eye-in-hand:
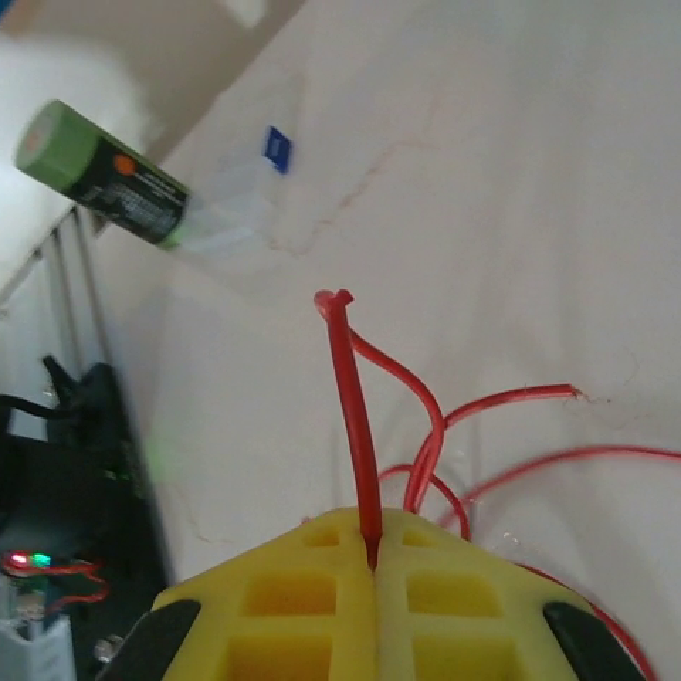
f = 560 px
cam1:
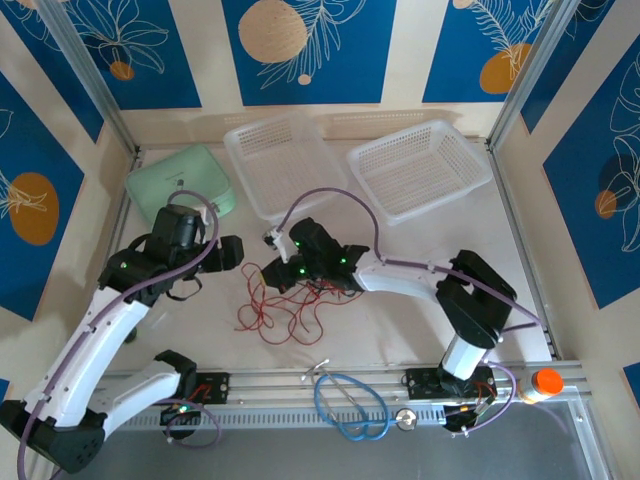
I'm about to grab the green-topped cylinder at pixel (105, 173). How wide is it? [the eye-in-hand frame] Probably around 4.7 centimetres.
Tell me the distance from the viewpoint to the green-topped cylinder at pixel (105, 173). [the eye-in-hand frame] Around 34.6 centimetres.
